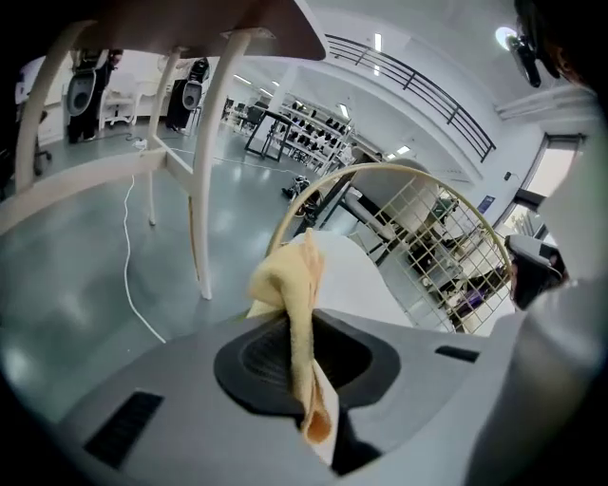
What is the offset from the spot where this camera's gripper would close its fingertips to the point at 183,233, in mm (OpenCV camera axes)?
(-583, -74, 464)

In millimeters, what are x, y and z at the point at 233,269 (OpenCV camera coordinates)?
(-315, 141, 604)

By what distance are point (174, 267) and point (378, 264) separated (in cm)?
123.1

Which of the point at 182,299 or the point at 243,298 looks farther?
the point at 243,298

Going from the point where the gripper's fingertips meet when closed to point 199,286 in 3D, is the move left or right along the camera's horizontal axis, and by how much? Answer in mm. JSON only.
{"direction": "left", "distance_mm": 406}

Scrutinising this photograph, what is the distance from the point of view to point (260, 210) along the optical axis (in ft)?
3.454

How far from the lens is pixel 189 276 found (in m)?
0.466

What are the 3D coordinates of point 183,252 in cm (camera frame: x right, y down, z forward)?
(-51.7, 6.5, 51.4)

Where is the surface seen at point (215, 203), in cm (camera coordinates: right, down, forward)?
(-57.9, -23.0, 84.6)

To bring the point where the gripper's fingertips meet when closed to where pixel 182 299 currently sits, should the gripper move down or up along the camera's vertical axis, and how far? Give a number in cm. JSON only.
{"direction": "down", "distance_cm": 16.6}

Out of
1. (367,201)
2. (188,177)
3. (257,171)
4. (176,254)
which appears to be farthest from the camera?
(257,171)

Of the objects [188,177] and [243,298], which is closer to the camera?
[188,177]

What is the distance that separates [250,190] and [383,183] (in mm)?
1053

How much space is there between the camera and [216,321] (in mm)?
413

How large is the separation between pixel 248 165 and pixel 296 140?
10.057 feet

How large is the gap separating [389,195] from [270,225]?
748 millimetres

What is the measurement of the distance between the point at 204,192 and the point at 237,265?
46.1cm

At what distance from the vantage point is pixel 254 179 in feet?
4.551

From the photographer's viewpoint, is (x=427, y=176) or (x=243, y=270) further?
(x=243, y=270)

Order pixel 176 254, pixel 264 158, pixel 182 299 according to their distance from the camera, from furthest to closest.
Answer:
1. pixel 264 158
2. pixel 176 254
3. pixel 182 299

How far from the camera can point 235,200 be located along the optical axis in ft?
3.205

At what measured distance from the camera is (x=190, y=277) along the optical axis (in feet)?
1.526

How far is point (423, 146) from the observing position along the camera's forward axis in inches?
115.08

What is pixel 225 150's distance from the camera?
1687 mm

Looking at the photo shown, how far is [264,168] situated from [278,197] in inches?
30.66

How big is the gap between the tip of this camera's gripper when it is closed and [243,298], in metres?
0.525

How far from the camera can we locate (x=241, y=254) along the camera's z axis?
2.250 ft
